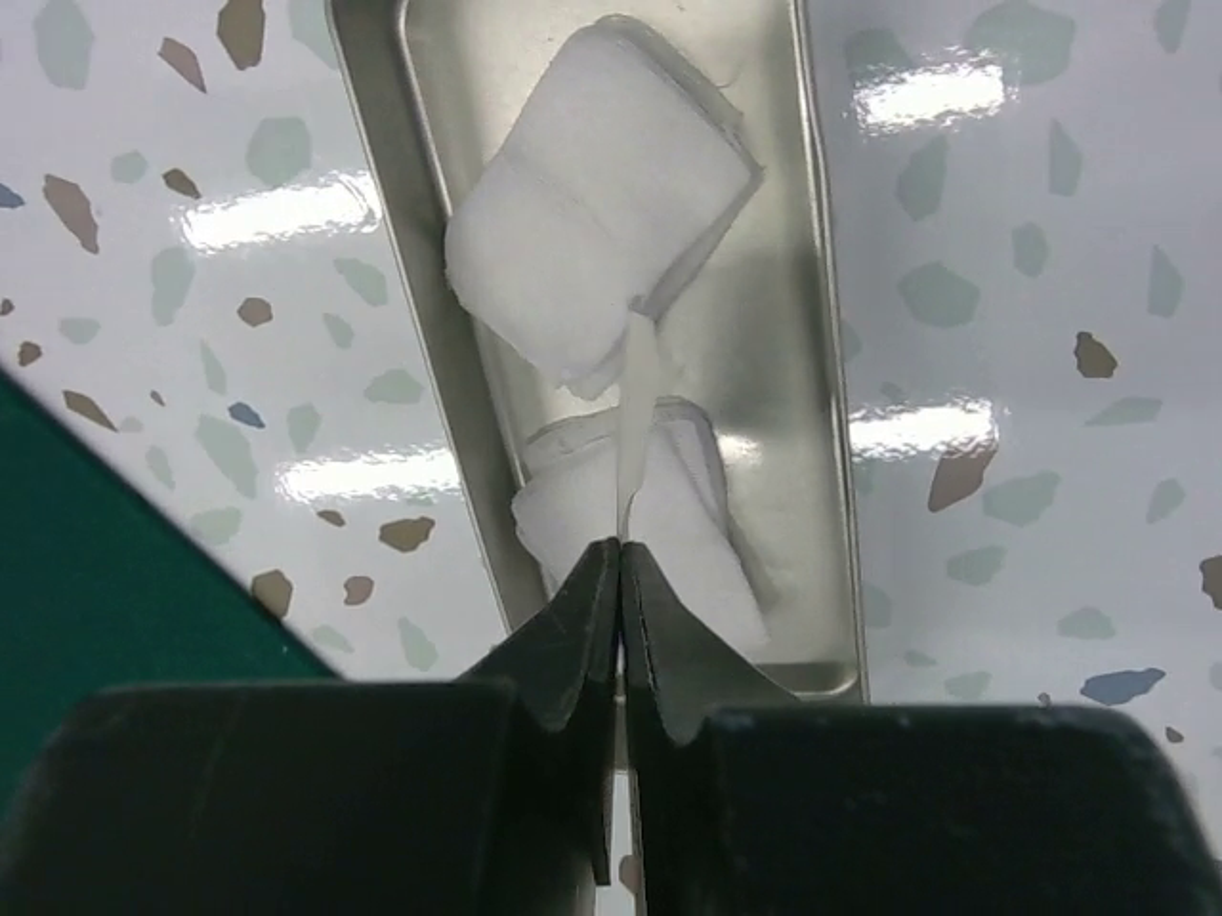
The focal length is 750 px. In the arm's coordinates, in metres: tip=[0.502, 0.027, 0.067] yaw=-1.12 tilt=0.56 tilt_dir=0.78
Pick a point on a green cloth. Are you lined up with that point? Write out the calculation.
Green cloth: at (111, 600)
Where the gripper would land: (655, 482)
Error right in the picture ≈ -0.187 m
Error up in the picture ≈ -0.060 m
Picture right, in the arm's axes = (cos(yaw), sin(yaw)) = (cos(-1.12), sin(-1.12)) = (0.436, -0.900)
Picture up, in the arm's axes = (-sin(yaw), cos(yaw)) = (0.900, 0.436)
Move = error right × picture right + error up × picture up = -0.187 × (0.436, -0.900) + (-0.060) × (0.900, 0.436) = (-0.136, 0.142) m
Target = tip + move = (0.502, 0.027) + (-0.136, 0.142) = (0.366, 0.169) m
Length of the move = √((-0.136)² + 0.142²) = 0.197 m
Lined up (within 0.02 m)? 0.197 ≥ 0.02, so no
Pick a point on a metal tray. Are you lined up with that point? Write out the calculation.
Metal tray: at (443, 71)
Where the gripper would land: (655, 482)
Error right in the picture ≈ -0.049 m
Error up in the picture ≈ 0.095 m
Picture right, in the arm's axes = (cos(yaw), sin(yaw)) = (cos(-1.12), sin(-1.12)) = (0.436, -0.900)
Picture up, in the arm's axes = (-sin(yaw), cos(yaw)) = (0.900, 0.436)
Move = error right × picture right + error up × picture up = -0.049 × (0.436, -0.900) + 0.095 × (0.900, 0.436) = (0.064, 0.086) m
Target = tip + move = (0.502, 0.027) + (0.064, 0.086) = (0.566, 0.113) m
Length of the move = √(0.064² + 0.086²) = 0.107 m
Lined up (within 0.02 m)? 0.107 ≥ 0.02, so no
